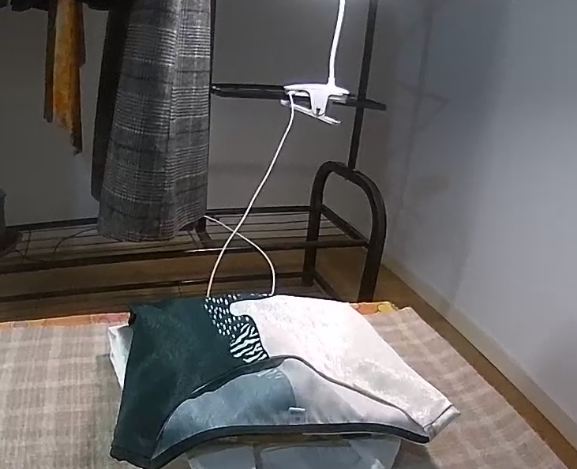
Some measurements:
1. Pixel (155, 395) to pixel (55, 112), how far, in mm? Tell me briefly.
Between pixel (155, 395) and pixel (55, 112), the distance is 667mm.
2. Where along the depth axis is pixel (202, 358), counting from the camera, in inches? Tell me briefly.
Along the camera's viewing axis, pixel (202, 358) is 14.8in out.
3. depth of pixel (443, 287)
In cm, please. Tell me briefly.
From the lens, pixel (443, 287) is about 142.0cm away.
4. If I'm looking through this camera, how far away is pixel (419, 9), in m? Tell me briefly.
Pixel (419, 9) is at a depth of 1.460m.
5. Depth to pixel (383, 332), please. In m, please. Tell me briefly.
Pixel (383, 332) has a depth from the camera of 0.576m.
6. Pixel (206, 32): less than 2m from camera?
yes
